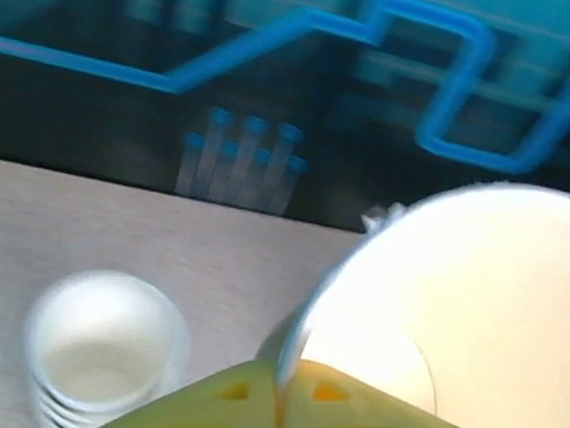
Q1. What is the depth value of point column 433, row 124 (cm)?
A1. Depth: 59.0 centimeters.

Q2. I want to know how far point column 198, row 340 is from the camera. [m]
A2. Point column 198, row 340 sits about 0.557 meters away.

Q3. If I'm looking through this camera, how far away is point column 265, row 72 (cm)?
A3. Its depth is about 54.7 centimeters.

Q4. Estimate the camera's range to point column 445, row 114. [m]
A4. 0.580 meters or so.

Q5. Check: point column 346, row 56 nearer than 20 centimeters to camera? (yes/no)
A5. no

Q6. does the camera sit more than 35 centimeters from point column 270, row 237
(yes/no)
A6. yes

